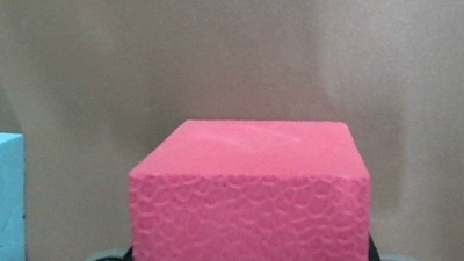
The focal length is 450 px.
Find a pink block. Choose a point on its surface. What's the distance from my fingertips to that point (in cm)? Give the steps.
Where the fingertips would meet: at (260, 243), depth ≈ 16.4 cm
Pink block: at (251, 210), depth ≈ 9.9 cm
Ahead = object depth − fingertip depth = 9.9 − 16.4 = -6.5 cm
Right of the fingertips ≈ 0.2 cm
Down from the fingertips ≈ -3.2 cm
Straight-line distance = √(ahead² + right² + down²) = √((-6.5)² + 0.2² + (-3.2)²) = 7.2 cm
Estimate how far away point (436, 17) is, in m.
0.159
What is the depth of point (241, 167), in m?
0.103
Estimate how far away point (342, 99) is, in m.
0.163
